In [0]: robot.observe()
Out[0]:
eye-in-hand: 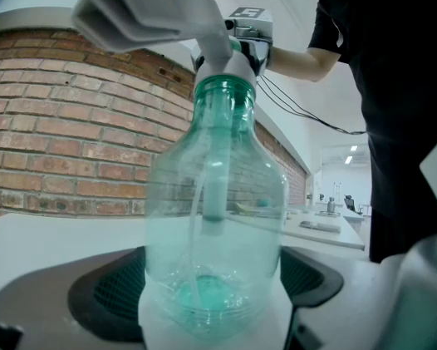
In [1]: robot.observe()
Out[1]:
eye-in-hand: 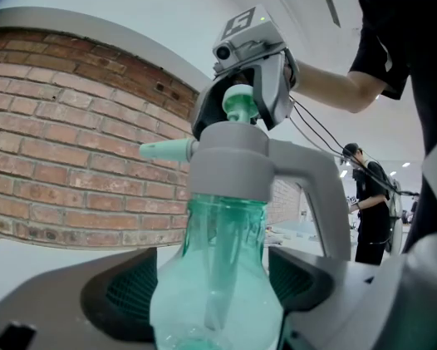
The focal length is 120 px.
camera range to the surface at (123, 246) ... 31.2 cm
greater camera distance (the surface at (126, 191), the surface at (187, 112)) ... the surface at (187, 112)
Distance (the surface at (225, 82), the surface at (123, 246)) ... 50.5 cm
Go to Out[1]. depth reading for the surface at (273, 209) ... 126.2 cm
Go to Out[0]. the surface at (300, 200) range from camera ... 214.9 cm
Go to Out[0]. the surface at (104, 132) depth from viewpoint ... 31.6 cm
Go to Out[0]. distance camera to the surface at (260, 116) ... 84.4 cm
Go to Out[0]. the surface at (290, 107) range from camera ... 128.7 cm
